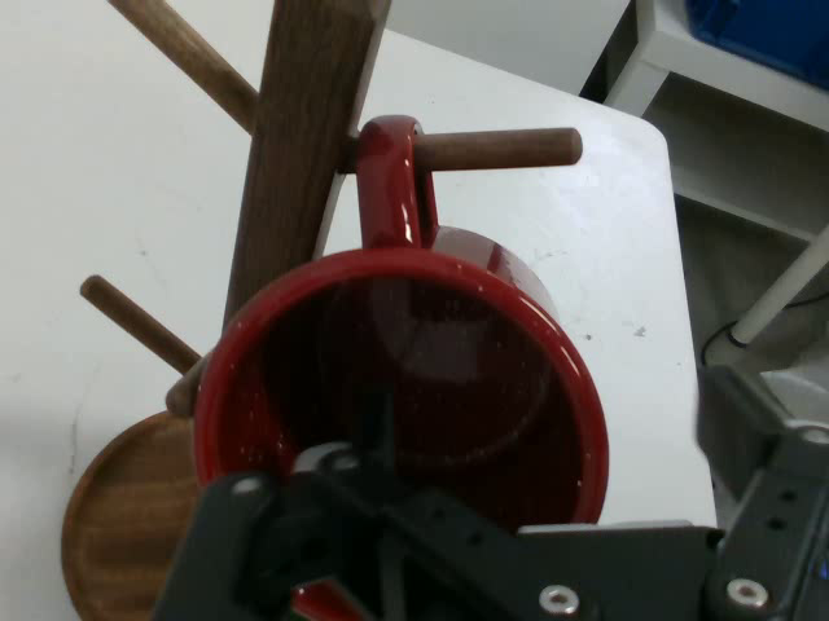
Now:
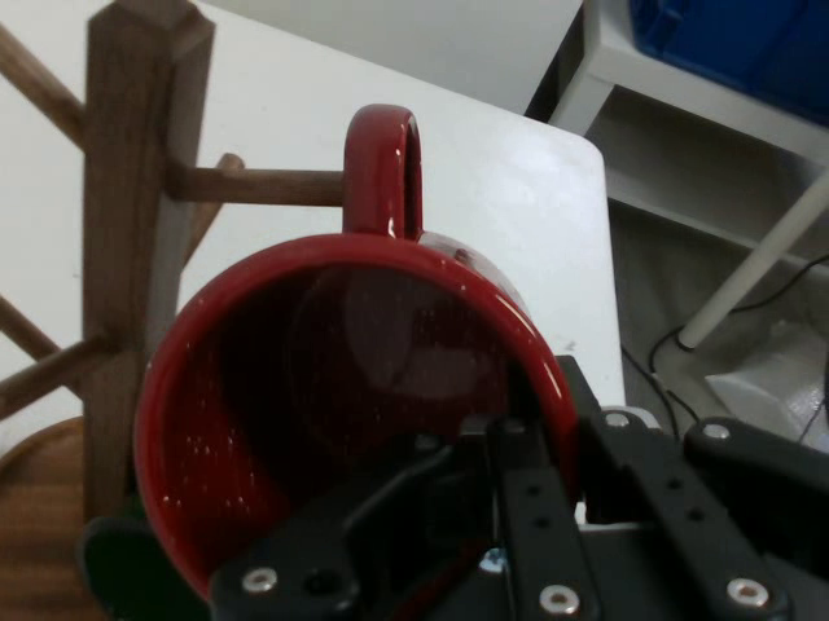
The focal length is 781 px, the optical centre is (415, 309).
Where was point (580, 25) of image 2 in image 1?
[633, 12]
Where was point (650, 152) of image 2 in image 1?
[703, 142]
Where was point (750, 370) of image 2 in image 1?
[807, 367]
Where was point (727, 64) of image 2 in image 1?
[787, 49]
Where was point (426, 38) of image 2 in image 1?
[478, 25]
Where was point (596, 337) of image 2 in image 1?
[666, 323]
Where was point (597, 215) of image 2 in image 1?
[662, 199]
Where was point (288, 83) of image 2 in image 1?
hidden
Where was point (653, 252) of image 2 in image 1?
[703, 246]
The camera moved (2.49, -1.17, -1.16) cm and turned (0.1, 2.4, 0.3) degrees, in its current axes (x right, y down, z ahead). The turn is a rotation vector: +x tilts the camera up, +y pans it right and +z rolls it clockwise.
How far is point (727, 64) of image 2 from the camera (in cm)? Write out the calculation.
Match in image 1: (787, 49)
Lens distortion: small
With the camera's turn undone = (787, 49) rotated by (-0.1, -2.4, -0.3) degrees = (746, 54)
Parallax in x = 746 - 727 = 19 px
Pixels from centre = 746 - 415 = 331 px
Depth = (focal length · move right - pixels from centre · move ahead) / parallax = (781 · 2.49 - 331 · (-1.16)) / 19 = (1944.69 - (-383.96)) / 19 = 2328.65 / 19 = 122.6 cm
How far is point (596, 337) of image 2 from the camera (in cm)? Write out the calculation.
Match in image 1: (666, 323)
Lens distortion: small
With the camera's turn undone = (666, 323) rotated by (-0.1, -2.4, -0.3) degrees = (630, 323)
Parallax in x = 630 - 596 = 34 px
Pixels from centre = 630 - 415 = 215 px
Depth = (focal length · move right - pixels from centre · move ahead) / parallax = (781 · 2.49 - 215 · (-1.16)) / 34 = (1944.69 - (-249.4)) / 34 = 2194.09 / 34 = 64.5 cm
